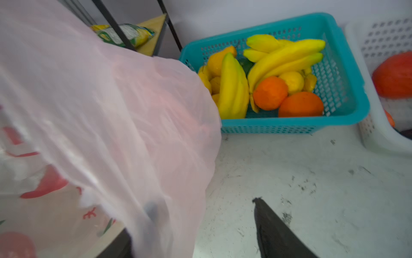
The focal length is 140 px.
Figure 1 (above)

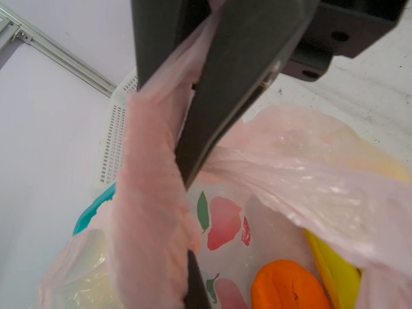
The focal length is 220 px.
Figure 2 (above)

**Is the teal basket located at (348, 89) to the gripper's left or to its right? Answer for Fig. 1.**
Right for the teal basket located at (348, 89).

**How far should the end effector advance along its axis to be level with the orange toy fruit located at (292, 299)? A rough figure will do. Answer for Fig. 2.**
5 centimetres ahead.

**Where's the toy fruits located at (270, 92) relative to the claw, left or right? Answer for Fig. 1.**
Right!

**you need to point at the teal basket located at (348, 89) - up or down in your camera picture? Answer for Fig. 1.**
Up from the camera's view.

